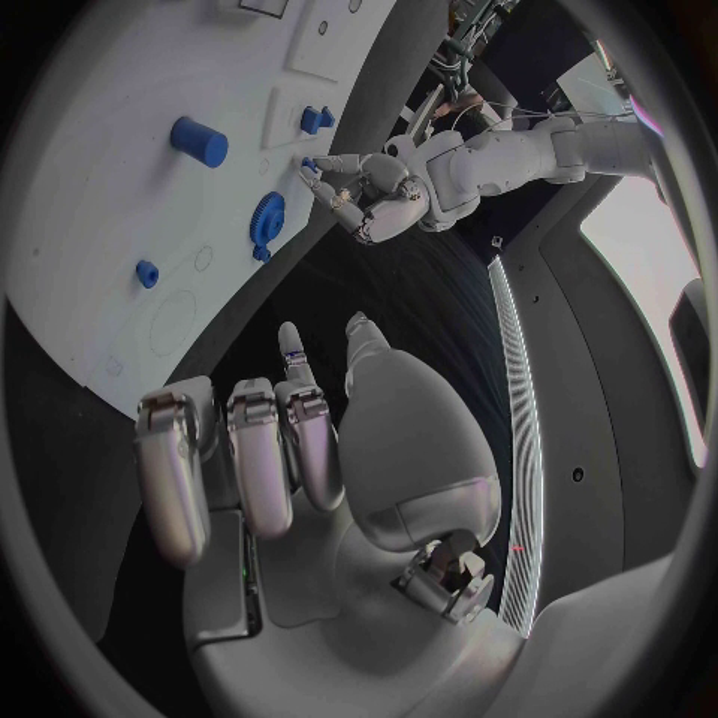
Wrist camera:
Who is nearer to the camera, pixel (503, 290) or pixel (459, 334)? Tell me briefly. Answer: The nearer one is pixel (459, 334).
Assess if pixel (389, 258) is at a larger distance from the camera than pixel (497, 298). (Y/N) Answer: N.
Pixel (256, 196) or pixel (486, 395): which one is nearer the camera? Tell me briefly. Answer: Pixel (256, 196) sits closer.
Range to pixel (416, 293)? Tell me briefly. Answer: Around 3.9 ft.
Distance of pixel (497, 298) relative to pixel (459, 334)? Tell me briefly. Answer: Estimated: 5.5 ft.
